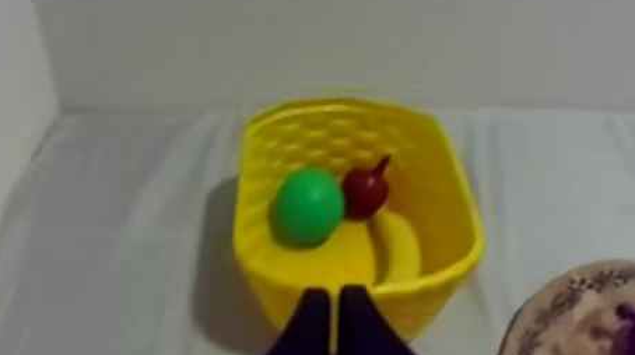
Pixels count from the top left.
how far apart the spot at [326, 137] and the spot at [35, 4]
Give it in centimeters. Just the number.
44.5
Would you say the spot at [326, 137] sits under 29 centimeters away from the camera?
No.
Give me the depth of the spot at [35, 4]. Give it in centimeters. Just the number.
63.6
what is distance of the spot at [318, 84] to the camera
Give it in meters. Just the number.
0.717
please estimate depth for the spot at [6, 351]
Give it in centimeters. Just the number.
43.5
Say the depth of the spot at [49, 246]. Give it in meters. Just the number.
0.542
